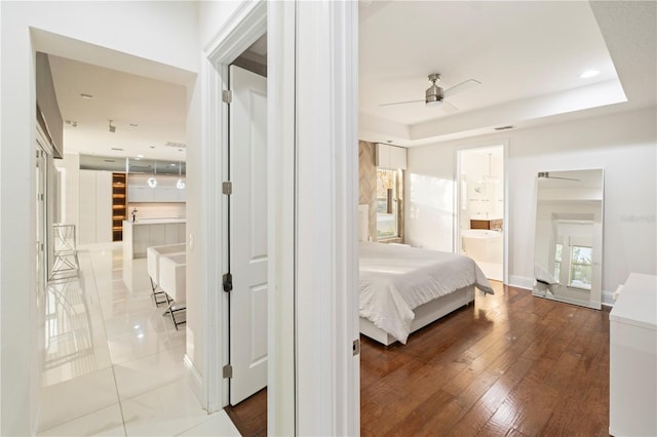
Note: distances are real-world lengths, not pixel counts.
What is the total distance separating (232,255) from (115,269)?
522 cm

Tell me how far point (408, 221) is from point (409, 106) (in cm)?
266

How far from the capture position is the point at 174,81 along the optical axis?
6.82 ft

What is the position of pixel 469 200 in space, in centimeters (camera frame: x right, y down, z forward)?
(326, -41, 693)

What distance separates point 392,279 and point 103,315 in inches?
133

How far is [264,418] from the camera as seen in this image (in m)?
1.89

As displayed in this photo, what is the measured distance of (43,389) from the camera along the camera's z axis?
2.18 meters

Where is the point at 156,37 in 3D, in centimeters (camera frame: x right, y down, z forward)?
(-102, -108, 178)

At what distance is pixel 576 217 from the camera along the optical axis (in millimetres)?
4102

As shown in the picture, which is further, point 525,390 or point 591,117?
point 591,117

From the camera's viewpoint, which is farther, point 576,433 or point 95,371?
point 95,371

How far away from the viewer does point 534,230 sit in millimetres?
4512

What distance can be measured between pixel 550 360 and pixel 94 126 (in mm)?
7245

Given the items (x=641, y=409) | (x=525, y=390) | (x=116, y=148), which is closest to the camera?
(x=641, y=409)

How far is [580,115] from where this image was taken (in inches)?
153

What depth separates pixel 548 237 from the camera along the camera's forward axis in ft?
14.2

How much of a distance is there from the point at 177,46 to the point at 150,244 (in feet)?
20.5

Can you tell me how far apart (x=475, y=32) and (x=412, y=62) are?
65 centimetres

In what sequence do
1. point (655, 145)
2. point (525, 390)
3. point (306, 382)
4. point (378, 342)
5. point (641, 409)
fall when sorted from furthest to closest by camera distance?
1. point (655, 145)
2. point (378, 342)
3. point (525, 390)
4. point (641, 409)
5. point (306, 382)

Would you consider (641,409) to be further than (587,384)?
No

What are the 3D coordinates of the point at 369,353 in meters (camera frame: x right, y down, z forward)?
(0.37, 1.23, 2.73)

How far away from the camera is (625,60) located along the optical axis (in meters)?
2.20

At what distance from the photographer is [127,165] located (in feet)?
28.2
